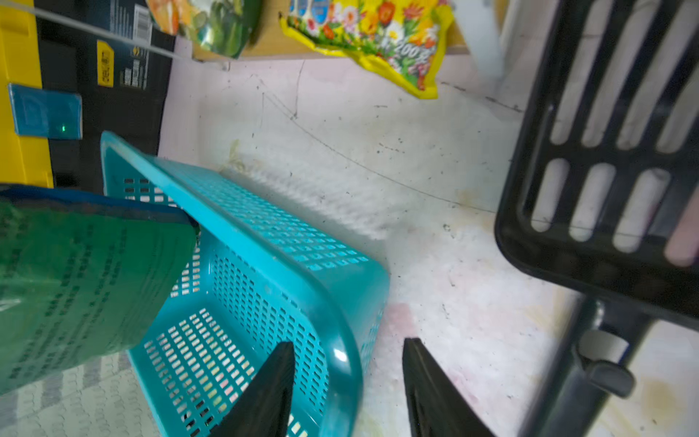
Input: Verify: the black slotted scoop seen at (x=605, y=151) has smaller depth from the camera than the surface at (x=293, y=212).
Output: Yes.
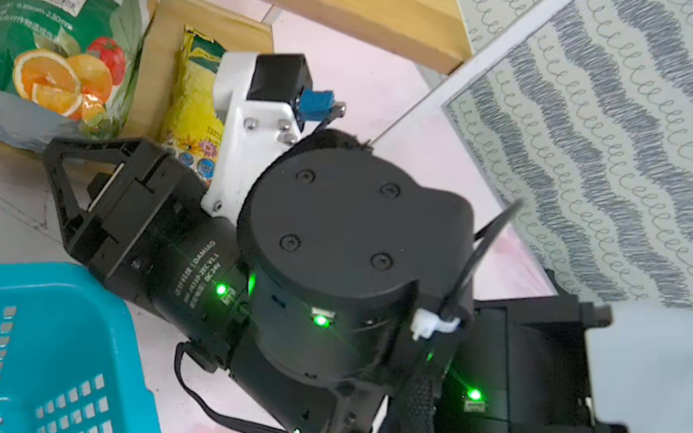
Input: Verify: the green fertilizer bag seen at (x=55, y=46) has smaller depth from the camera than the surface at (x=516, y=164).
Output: Yes.
